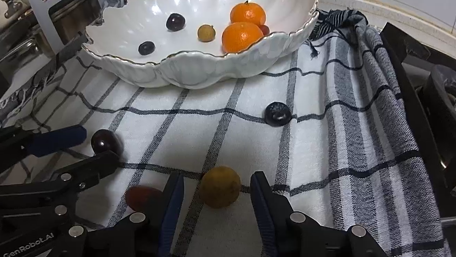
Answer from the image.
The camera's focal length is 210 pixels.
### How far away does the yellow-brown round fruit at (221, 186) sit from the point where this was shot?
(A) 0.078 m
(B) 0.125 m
B

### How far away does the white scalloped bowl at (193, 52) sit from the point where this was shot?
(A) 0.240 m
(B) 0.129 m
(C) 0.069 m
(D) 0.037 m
B

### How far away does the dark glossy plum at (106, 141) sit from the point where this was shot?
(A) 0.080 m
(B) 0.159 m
B

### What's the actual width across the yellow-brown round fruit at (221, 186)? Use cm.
2.6 cm

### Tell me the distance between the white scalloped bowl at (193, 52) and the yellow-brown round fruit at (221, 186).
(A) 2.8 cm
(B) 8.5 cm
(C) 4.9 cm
B

